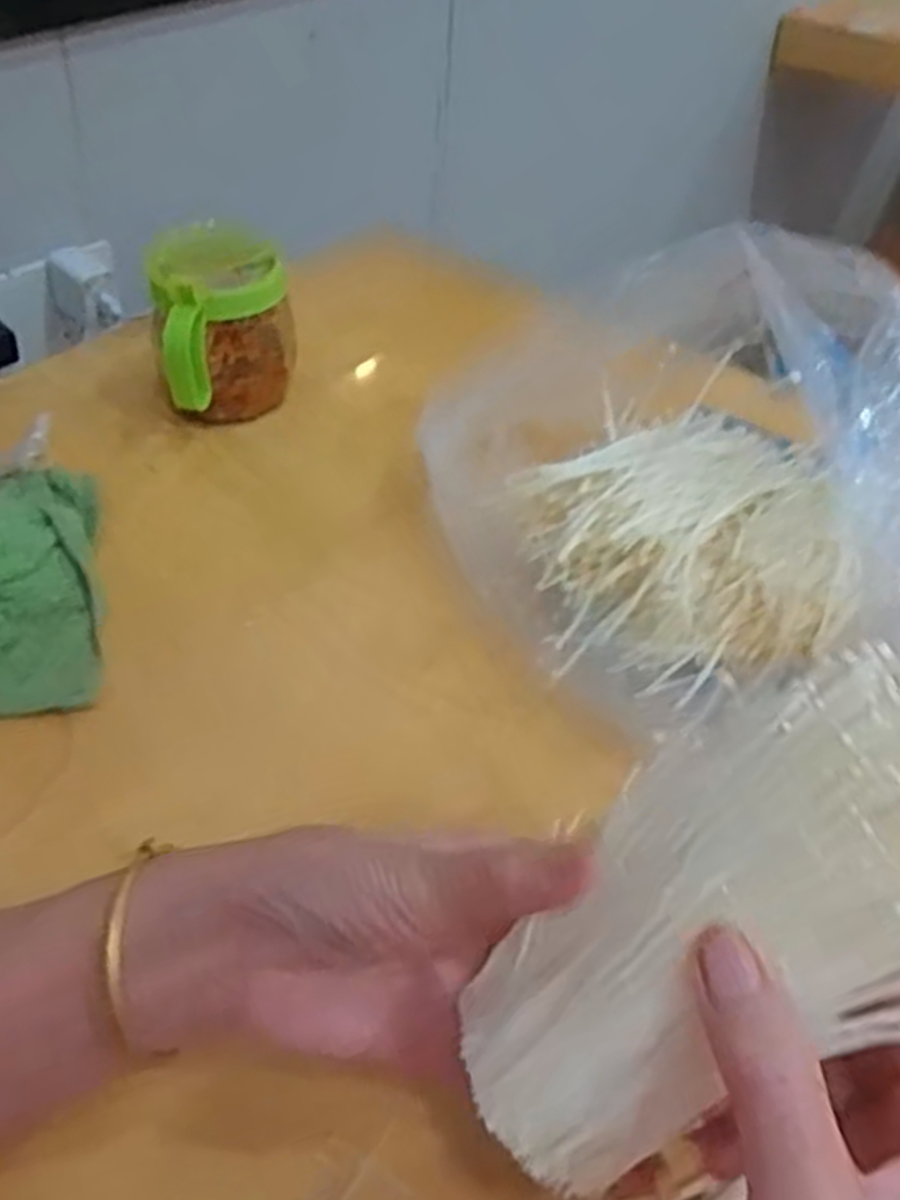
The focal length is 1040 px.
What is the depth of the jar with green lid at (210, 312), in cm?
60.4
